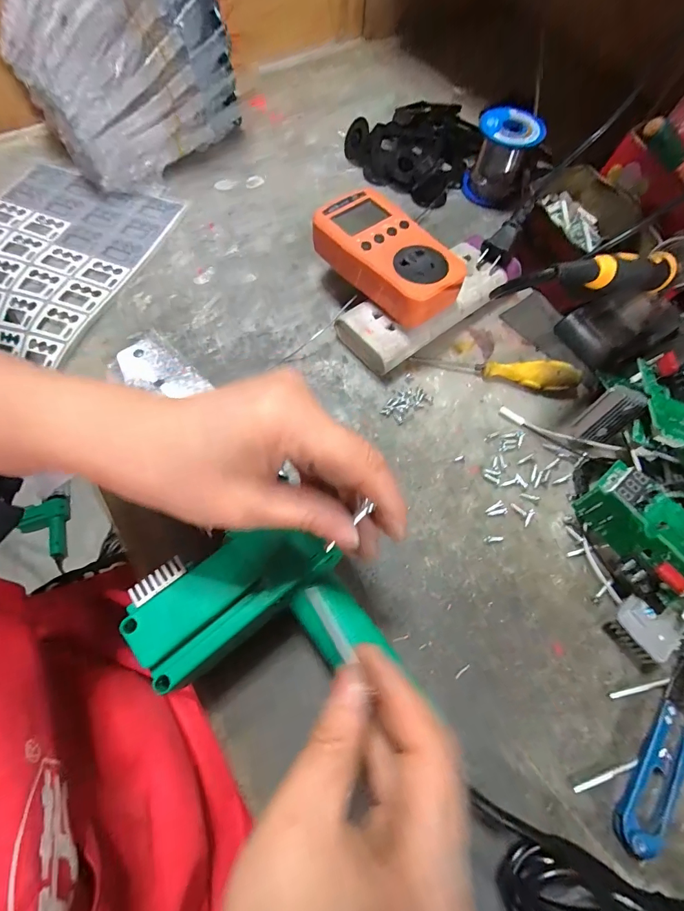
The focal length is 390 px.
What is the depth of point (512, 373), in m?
0.32
